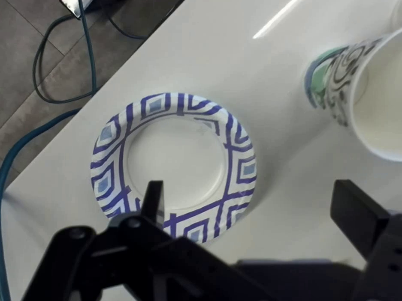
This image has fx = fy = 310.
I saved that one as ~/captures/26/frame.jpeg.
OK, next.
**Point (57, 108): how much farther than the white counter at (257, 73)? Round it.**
32 inches

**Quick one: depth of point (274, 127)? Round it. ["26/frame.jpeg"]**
12 inches

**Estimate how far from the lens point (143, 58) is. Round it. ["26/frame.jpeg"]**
11 inches

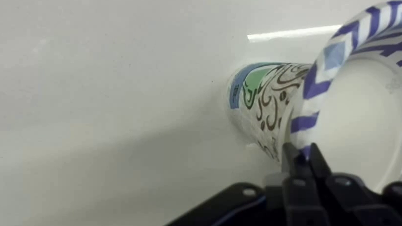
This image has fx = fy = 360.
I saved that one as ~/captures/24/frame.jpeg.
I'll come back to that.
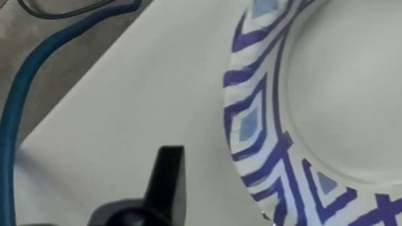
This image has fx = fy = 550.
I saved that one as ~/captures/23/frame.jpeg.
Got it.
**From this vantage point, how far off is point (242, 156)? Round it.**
9 inches

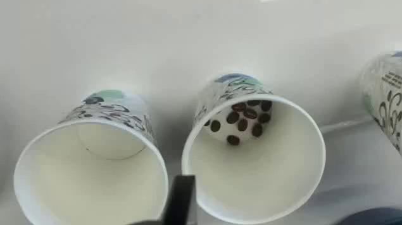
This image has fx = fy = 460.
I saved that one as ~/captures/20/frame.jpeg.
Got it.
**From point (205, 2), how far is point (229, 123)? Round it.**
4 inches

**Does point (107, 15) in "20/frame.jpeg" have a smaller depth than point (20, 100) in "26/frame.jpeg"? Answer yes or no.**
yes

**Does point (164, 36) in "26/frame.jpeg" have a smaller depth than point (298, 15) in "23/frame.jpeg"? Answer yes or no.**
no

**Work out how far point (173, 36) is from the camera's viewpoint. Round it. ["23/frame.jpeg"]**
10 inches

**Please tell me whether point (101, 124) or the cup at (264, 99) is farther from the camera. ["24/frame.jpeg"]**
point (101, 124)

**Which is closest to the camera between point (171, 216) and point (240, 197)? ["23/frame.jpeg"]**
point (171, 216)

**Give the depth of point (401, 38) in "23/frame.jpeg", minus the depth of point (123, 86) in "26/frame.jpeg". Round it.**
-2 inches

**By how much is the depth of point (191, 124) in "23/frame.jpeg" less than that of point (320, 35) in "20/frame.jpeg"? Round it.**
5 inches

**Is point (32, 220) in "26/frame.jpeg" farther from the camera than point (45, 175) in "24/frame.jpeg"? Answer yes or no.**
yes

